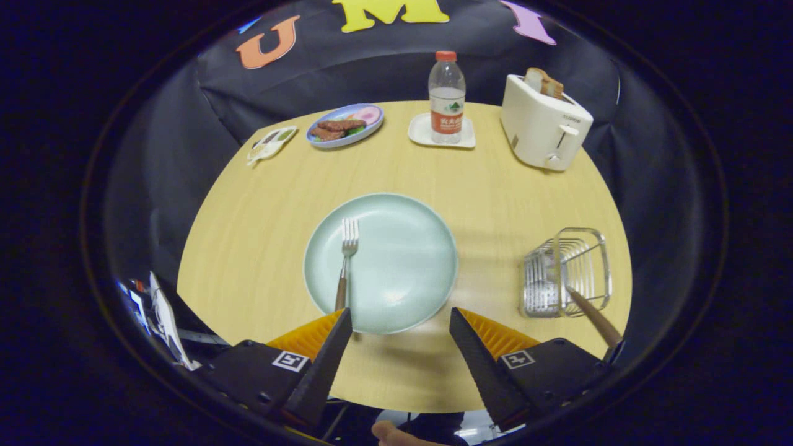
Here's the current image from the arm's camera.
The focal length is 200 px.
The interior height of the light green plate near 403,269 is 2.1 cm.
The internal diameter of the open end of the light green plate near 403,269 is 20.3 cm.
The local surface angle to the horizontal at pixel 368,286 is 1°.
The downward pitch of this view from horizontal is 61°.
